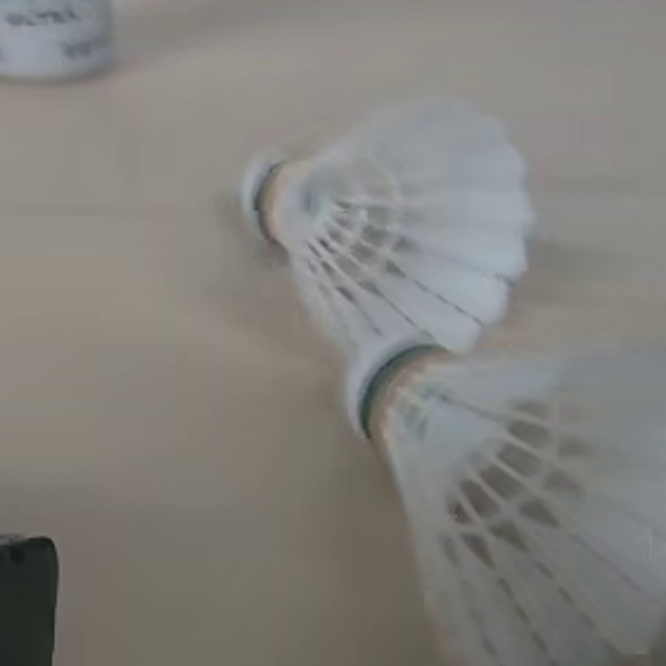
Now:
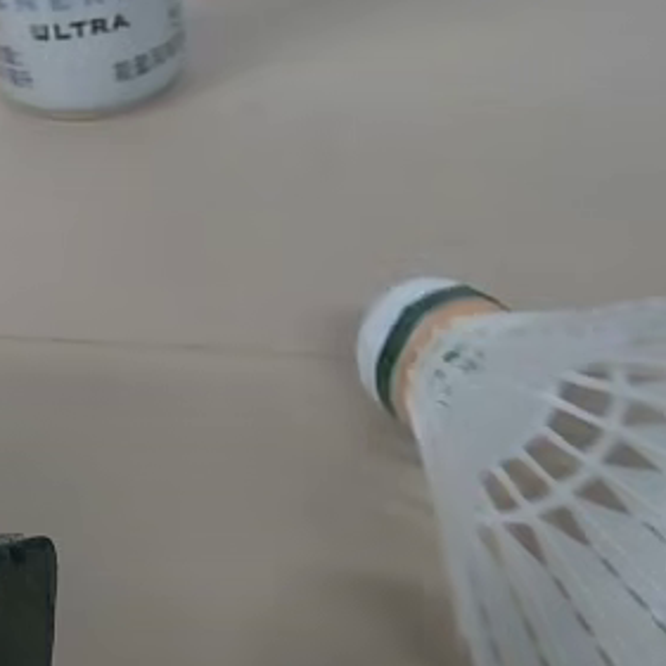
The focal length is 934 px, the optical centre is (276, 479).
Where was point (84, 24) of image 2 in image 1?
[46, 15]
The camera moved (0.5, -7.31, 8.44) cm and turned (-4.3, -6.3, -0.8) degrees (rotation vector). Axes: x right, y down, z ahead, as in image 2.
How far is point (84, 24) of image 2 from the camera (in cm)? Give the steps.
Match in image 1: (46, 15)
Lens distortion: small
Without the rotation = (46, 15) rotated by (4.3, 6.3, 0.8) degrees = (152, -68)
Parallax in y = -68 - 24 = -92 px
Pixels from centre = -68 - 479 = -547 px
Depth = (focal length * move down - pixels from centre * move ahead) / parallax = (934 * (-7.31) - (-547) * 8.44) / (-92) = (-6827.54 - (-4616.68)) / (-92) = -2210.86 / (-92) = 24.0 cm
